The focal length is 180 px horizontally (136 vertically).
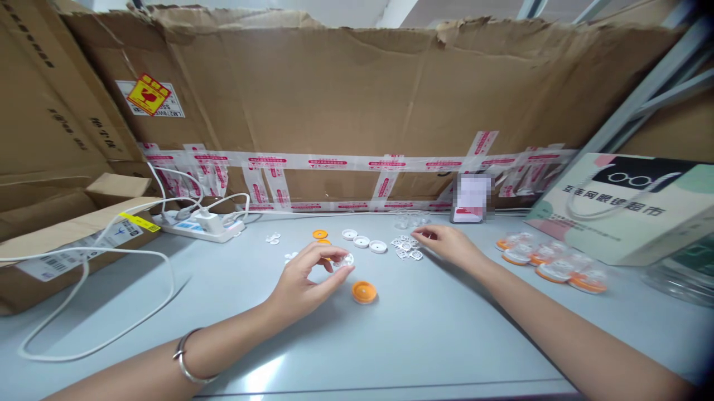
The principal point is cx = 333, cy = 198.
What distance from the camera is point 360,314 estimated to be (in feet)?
0.752

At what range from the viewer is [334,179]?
426mm

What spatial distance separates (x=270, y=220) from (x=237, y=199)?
0.118 m

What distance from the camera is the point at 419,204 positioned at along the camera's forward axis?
0.519m

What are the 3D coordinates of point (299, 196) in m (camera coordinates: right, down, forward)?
(-0.093, -0.007, 0.476)

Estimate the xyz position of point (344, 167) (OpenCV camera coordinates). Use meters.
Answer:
(0.024, -0.094, 0.397)

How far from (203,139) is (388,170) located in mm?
410

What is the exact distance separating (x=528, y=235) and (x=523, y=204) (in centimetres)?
27.9

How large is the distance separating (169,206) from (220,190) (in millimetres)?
165

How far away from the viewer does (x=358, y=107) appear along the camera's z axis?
1.077 feet

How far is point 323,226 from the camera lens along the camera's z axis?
432 millimetres

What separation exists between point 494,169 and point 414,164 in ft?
0.674

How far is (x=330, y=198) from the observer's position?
0.481 metres

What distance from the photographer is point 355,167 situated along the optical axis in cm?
39.8

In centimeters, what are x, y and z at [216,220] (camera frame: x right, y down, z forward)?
(-24.1, 6.0, 36.1)

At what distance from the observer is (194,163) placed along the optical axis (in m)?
0.413

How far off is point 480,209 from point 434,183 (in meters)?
0.137

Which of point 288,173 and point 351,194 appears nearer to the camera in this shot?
point 288,173

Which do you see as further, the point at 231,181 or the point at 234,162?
the point at 231,181

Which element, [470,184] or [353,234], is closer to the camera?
[353,234]

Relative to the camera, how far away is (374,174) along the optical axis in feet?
1.366
